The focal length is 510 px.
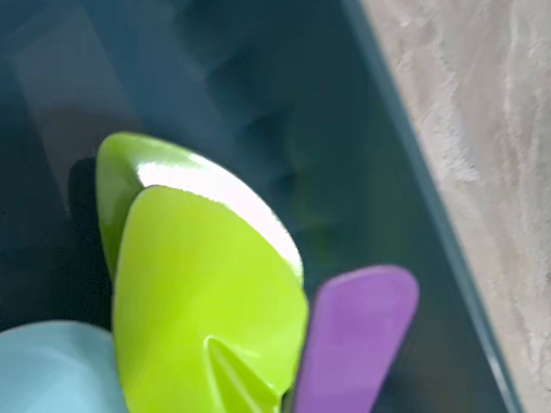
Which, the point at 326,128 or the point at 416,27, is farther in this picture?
the point at 416,27

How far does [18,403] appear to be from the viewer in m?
0.132

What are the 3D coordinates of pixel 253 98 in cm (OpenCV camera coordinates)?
(-0.9, -3.5, 18.2)

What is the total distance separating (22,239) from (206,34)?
88 mm

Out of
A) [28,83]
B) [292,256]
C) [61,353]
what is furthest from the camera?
[292,256]

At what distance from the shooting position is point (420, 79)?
0.268m

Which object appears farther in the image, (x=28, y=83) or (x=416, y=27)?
(x=416, y=27)

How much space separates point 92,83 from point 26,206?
4.4 centimetres

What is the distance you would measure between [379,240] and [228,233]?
5.2cm

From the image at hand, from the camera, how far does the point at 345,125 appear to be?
6.47 inches

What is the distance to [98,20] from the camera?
17.2cm

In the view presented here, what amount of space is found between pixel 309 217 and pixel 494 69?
172mm

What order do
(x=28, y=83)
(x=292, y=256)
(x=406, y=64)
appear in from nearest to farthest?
1. (x=28, y=83)
2. (x=292, y=256)
3. (x=406, y=64)

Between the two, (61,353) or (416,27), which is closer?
(61,353)

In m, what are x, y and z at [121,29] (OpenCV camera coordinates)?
(-0.053, -0.056, 0.176)

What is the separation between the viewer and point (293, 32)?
0.520 ft

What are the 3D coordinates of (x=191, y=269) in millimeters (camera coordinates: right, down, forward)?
(-26, 19, 154)

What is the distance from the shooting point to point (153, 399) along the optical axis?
14.0 centimetres

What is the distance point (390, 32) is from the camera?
0.257 meters

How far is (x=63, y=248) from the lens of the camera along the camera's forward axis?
16.1 cm

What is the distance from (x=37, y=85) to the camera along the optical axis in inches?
6.29

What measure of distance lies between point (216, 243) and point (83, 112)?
2.37 inches

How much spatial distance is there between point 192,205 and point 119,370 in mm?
52
